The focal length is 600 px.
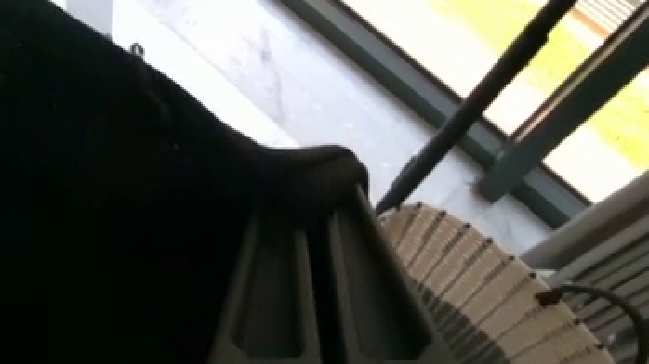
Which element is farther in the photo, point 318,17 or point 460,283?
point 318,17

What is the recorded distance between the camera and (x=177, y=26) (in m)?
1.435

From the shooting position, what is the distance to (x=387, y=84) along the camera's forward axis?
1.564 m

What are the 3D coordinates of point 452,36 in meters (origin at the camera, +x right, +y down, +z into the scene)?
(0.308, -0.354, 1.510)

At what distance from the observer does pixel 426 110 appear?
155.2cm

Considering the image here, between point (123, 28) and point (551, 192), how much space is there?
107.1 centimetres

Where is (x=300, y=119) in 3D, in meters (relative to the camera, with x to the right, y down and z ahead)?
(-0.059, -0.146, 1.427)

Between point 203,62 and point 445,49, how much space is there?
59.3 centimetres

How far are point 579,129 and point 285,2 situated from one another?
77.0 cm

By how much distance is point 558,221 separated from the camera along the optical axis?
1.475 meters

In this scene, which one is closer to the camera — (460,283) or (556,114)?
(460,283)

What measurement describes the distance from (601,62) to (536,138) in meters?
0.225

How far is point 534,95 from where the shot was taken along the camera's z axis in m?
1.482

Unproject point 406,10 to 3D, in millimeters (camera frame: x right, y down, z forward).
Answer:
(200, -428, 1536)

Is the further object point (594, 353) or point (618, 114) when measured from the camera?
point (618, 114)

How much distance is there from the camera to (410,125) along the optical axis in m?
1.550

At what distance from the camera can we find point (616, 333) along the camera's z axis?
4.217 ft

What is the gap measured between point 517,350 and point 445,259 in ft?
0.529

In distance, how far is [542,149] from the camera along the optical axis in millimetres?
1356

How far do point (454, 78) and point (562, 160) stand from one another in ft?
1.038

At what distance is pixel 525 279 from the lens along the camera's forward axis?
32.12 inches
